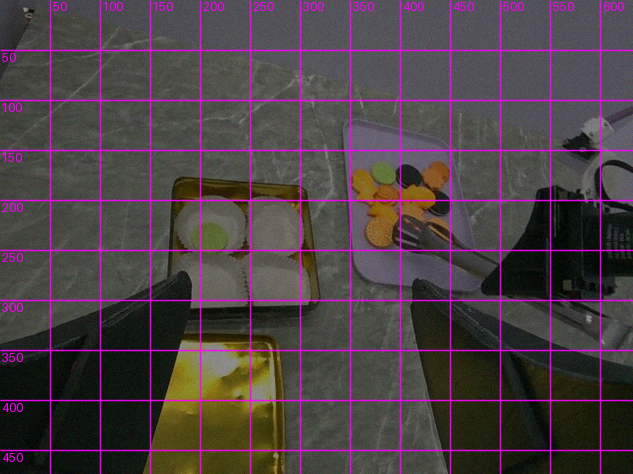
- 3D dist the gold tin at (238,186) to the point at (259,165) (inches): 3.6
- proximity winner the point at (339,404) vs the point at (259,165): point at (339,404)
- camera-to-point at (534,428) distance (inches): 2.6
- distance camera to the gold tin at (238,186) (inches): 19.9
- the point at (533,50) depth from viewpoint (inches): 27.4
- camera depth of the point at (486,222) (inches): 26.9
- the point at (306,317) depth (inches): 19.6
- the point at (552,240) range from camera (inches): 13.7
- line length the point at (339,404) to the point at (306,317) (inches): 4.4
